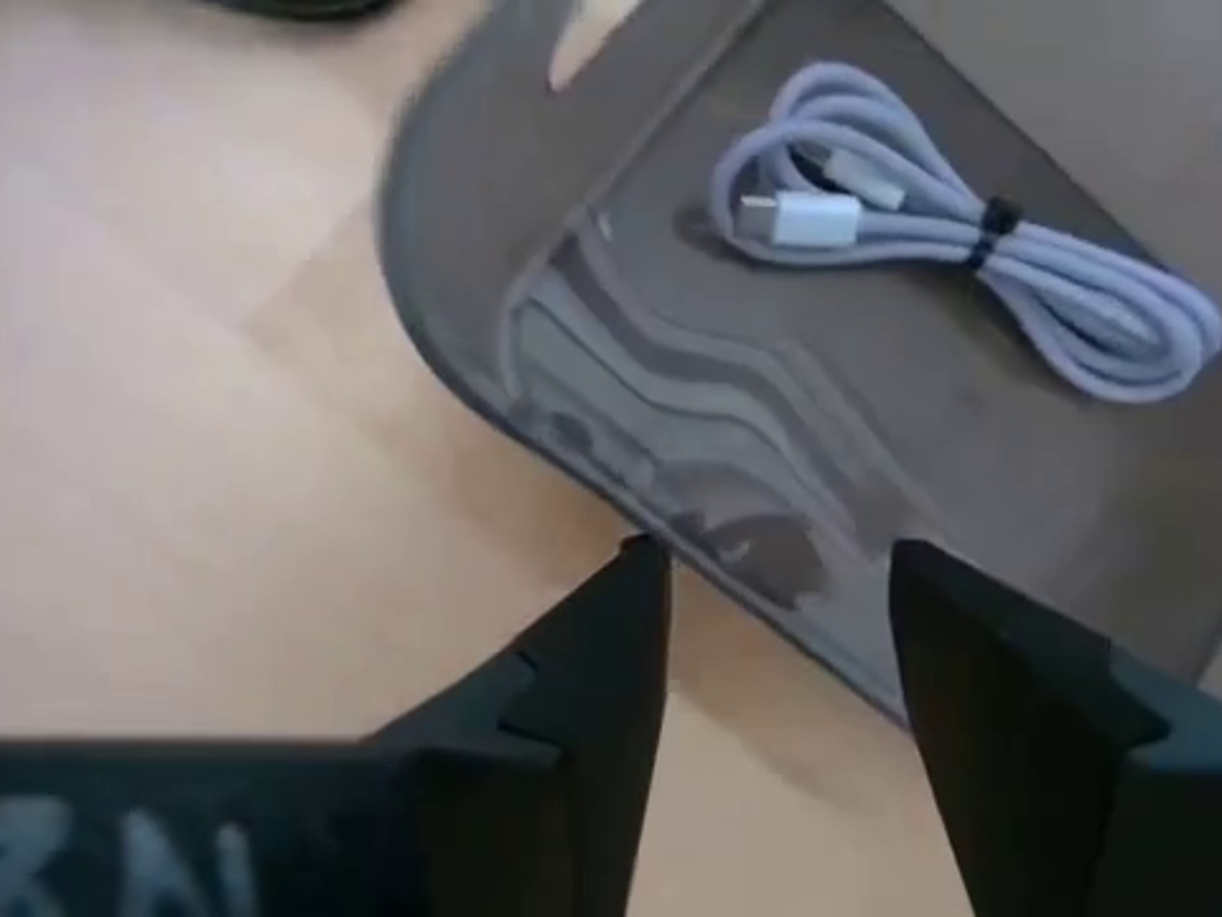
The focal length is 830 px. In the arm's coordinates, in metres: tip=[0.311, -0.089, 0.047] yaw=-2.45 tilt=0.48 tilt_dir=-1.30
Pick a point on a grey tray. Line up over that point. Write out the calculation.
Grey tray: pixel (805, 416)
Spot straight below the gripper: (704, 579)
Offset right in the picture ≈ 0.022 m
Offset up in the picture ≈ 0.031 m
Picture right, in the arm's axes = (cos(yaw), sin(yaw)) = (cos(-2.45), sin(-2.45)) = (-0.770, -0.638)
Picture up, in the arm's axes = (-sin(yaw), cos(yaw)) = (0.638, -0.770)
Move = offset right × picture right + offset up × picture up = 0.022 × (-0.770, -0.638) + 0.031 × (0.638, -0.770) = (0.003, -0.038) m
Target = tip + move = (0.311, -0.089) + (0.003, -0.038) = (0.314, -0.127) m
Length of the move = √(0.003² + (-0.038)²) = 0.038 m
Lined up before moving (within 0.02 m)? 0.038 ≥ 0.02, so no
